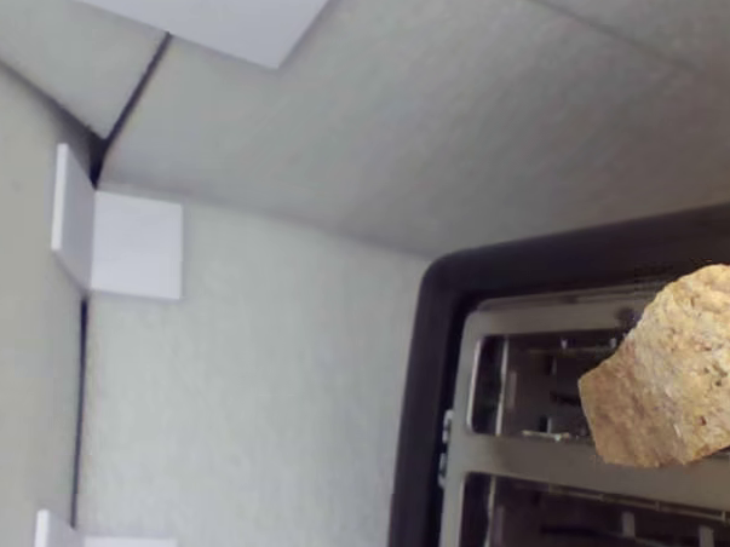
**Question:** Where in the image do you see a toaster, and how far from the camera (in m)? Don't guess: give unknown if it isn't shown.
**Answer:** x=414, y=456, 0.523 m

